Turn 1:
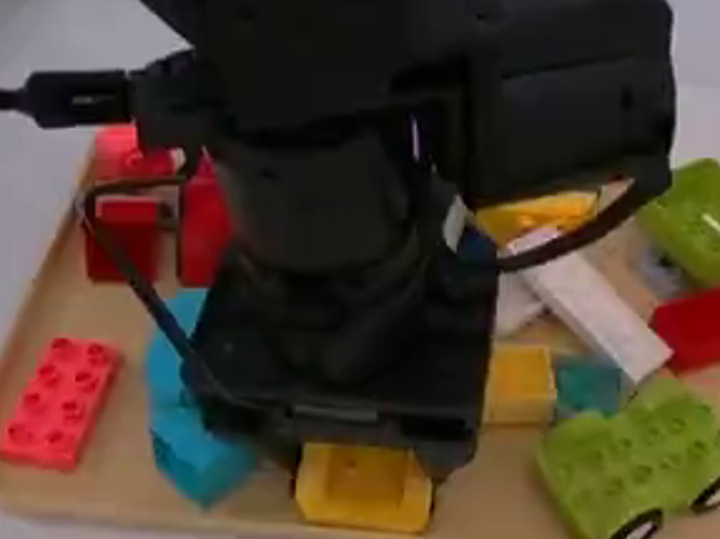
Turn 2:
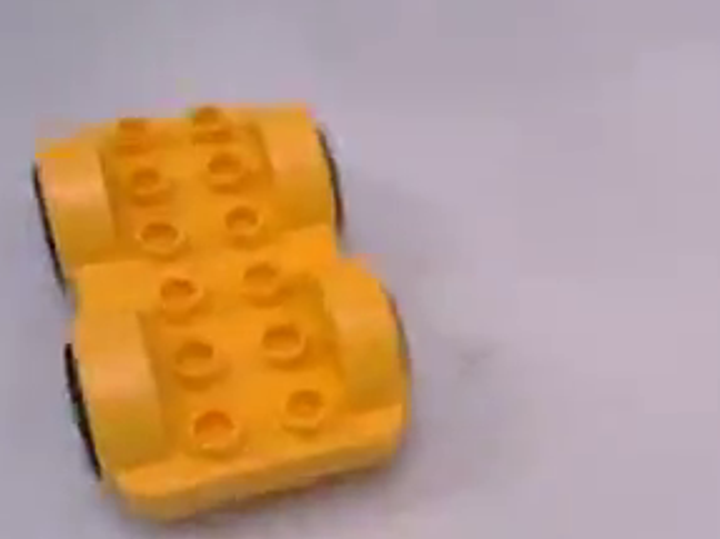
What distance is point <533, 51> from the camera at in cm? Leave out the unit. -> 29.6
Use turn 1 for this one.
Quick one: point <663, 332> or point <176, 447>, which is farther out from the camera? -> point <663, 332>
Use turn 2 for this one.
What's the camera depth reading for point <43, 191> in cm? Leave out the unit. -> 20.6
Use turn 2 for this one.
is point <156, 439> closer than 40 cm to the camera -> Yes
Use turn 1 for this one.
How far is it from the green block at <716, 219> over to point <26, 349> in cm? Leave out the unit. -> 35.4
